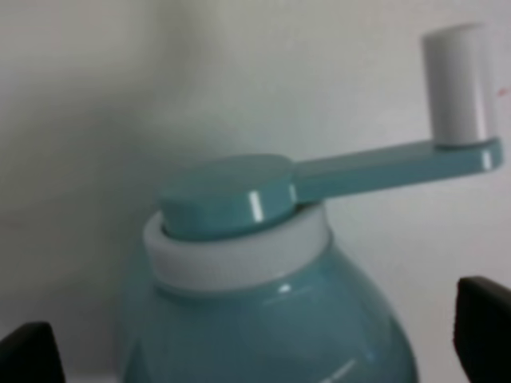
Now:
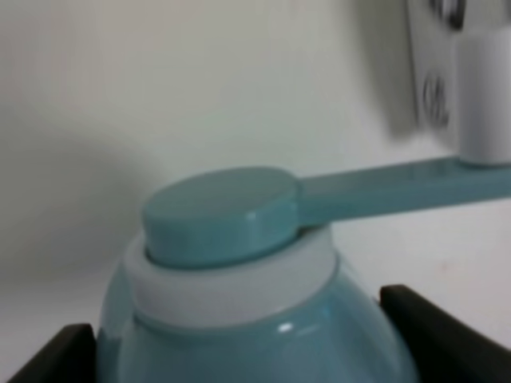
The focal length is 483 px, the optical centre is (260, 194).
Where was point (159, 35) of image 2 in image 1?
out of view
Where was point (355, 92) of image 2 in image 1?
out of view
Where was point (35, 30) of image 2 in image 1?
out of view
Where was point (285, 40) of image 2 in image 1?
out of view
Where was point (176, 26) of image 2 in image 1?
out of view
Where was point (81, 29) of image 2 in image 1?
out of view
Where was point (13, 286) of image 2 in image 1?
out of view
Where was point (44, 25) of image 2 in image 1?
out of view
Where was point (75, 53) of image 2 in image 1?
out of view
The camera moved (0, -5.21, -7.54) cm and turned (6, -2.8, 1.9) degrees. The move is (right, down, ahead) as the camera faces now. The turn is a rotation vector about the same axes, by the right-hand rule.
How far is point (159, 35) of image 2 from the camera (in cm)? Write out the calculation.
Same point in image 1: out of view, so can't triangulate
Estimated depth: about 18.7 cm
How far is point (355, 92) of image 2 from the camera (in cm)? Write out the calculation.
Same point in image 1: out of view, so can't triangulate
Estimated depth: about 20.7 cm
